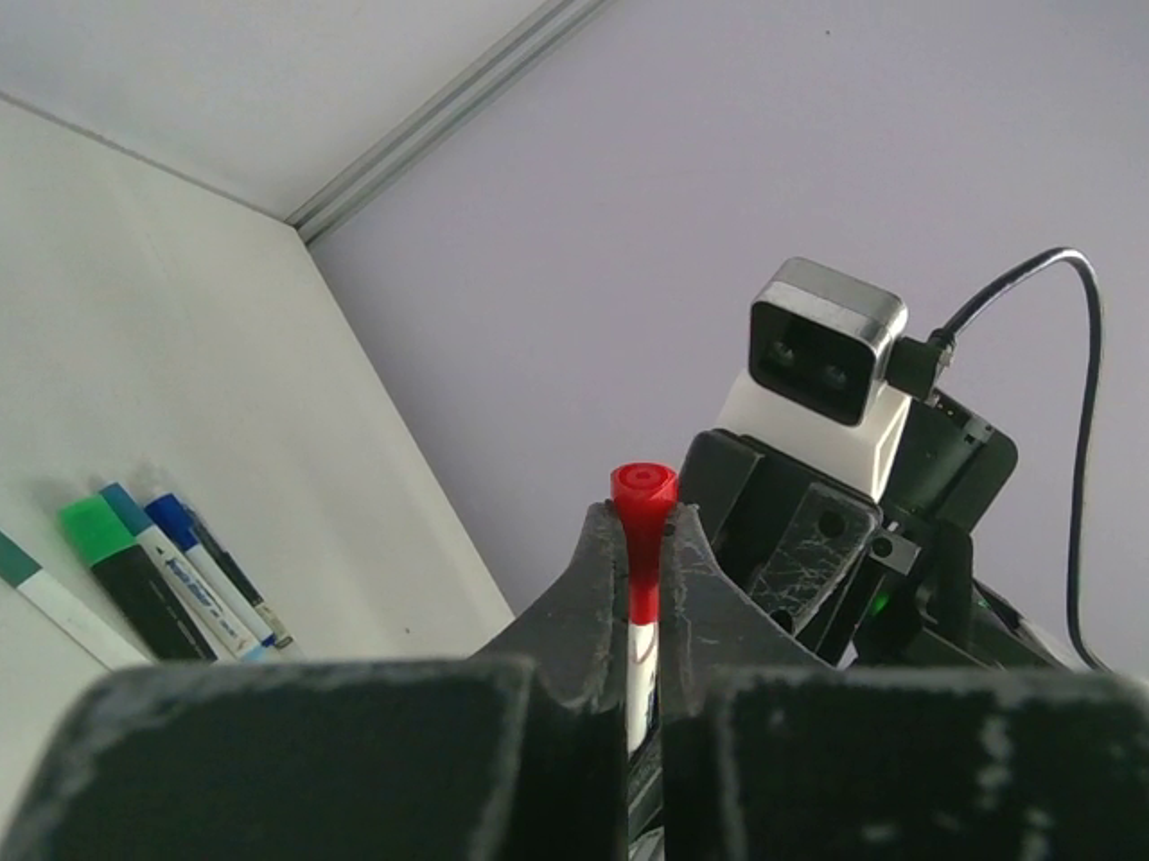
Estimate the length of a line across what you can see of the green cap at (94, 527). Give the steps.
True size ≈ 3.2 cm
Endpoints: (80, 499), (109, 556)
Size in the image = √((109 - 80)² + (556 - 499)²) = 64 px
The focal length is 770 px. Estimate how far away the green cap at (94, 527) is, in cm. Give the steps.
Depth = focal length × true size / size in the image = 770 × 3.2 / 64 = 38.5 cm
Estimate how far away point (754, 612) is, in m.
0.094
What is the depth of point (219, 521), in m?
0.473
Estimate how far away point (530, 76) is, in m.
0.818
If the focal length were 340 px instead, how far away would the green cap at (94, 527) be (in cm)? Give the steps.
Depth = focal length × true size / size in the image = 340 × 3.2 / 64 = 17.0 cm
